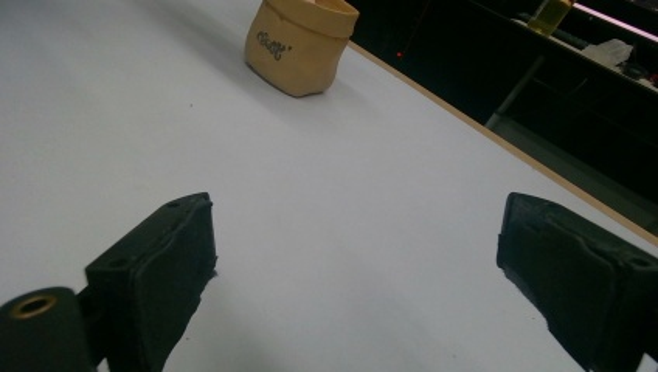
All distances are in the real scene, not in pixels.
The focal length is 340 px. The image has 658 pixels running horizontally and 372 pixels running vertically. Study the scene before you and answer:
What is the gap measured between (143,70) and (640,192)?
6.076 ft

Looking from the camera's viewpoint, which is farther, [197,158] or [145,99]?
[145,99]

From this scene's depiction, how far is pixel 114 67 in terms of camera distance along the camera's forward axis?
0.233 meters

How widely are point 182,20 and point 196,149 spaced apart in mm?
209

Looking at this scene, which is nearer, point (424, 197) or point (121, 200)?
point (121, 200)

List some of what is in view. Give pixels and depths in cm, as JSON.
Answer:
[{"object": "cup", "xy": [300, 47], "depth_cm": 26.7}]

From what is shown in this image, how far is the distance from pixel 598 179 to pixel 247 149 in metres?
1.718

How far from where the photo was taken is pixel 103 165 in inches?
6.55

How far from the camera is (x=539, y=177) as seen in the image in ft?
1.177

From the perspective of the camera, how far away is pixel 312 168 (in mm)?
226

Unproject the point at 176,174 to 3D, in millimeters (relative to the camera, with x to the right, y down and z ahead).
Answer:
(-81, -6, 179)

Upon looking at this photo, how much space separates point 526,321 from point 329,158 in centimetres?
15.5

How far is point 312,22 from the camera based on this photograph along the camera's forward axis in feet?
0.836

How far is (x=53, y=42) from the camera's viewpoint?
230mm

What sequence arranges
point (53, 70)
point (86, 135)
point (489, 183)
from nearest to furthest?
point (86, 135) → point (53, 70) → point (489, 183)

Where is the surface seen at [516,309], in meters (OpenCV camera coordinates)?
(0.108, 0.071, 0.192)

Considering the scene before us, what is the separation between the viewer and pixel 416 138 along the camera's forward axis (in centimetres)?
31.9

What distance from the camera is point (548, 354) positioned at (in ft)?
0.572
